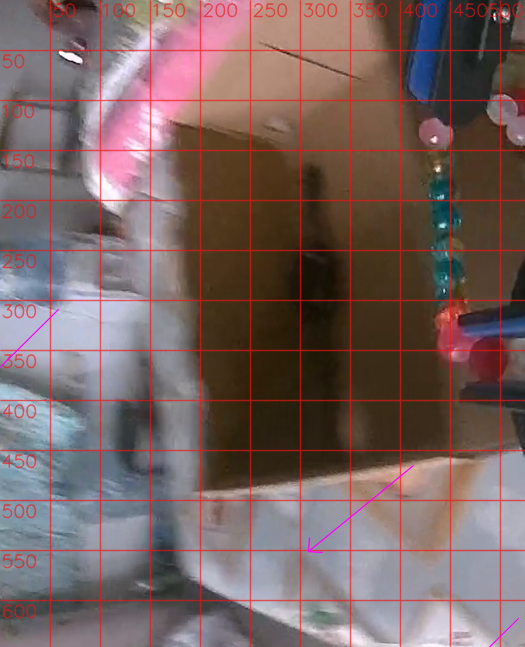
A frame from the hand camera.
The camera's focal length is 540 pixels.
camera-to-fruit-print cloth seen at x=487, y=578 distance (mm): 272
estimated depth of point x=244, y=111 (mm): 424
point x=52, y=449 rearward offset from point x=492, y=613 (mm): 1652
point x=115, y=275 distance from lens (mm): 1982
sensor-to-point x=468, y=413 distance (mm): 175
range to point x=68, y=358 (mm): 2049
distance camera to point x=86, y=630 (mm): 1593
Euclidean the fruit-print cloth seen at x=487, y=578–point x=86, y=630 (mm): 1782
